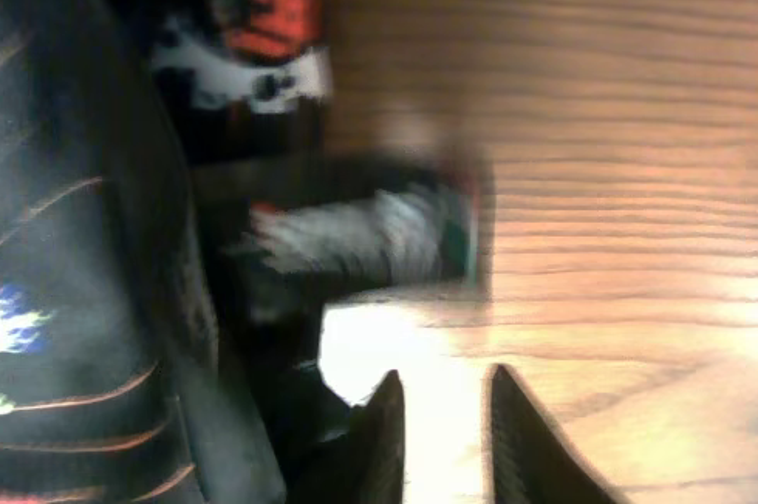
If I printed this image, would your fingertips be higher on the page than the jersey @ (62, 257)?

no

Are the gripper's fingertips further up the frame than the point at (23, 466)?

yes

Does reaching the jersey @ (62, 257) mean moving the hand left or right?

left

